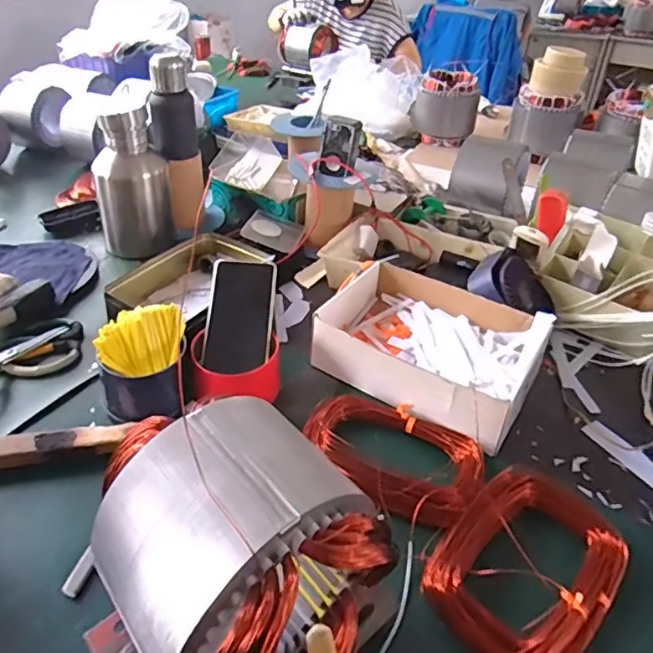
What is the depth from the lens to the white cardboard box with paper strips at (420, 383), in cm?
67.6
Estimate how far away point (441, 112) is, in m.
1.364
